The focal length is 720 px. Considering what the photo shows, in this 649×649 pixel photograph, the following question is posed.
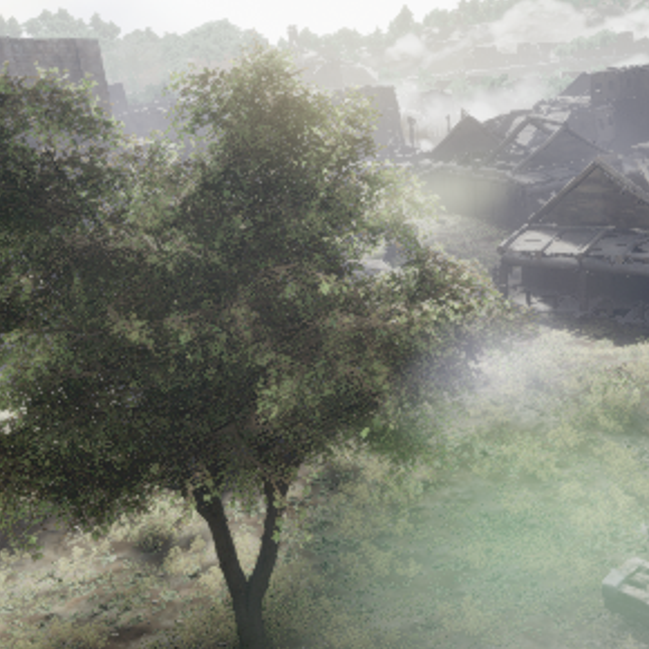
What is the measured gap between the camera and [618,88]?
67187mm

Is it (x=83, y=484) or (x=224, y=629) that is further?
(x=224, y=629)

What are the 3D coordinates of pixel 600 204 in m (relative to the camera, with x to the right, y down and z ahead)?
(12.68, -5.48, 30.61)

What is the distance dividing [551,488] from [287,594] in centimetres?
687

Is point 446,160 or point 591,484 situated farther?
point 446,160

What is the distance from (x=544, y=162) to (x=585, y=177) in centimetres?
1485

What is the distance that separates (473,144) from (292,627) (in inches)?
1991

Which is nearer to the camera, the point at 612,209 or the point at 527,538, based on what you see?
the point at 527,538

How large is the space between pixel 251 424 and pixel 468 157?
1780 inches

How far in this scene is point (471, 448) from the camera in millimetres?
19117

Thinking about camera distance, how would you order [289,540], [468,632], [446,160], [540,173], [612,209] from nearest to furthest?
[468,632] → [289,540] → [612,209] → [540,173] → [446,160]

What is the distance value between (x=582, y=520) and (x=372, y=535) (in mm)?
4698

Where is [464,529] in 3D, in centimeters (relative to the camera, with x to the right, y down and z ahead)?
(325, 455, 1615)

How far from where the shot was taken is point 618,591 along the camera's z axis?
12538mm

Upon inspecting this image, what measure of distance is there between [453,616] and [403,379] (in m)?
5.41

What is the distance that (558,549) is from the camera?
49.3ft

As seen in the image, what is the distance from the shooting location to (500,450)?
62.0 ft

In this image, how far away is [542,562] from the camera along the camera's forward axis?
14400mm

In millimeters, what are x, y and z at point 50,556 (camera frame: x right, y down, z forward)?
(-5406, 4705, 16731)

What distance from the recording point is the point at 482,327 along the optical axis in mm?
11884

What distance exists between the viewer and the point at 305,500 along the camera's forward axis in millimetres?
17700

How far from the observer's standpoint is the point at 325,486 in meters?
18.1

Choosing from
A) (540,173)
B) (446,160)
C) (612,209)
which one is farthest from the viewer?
(446,160)
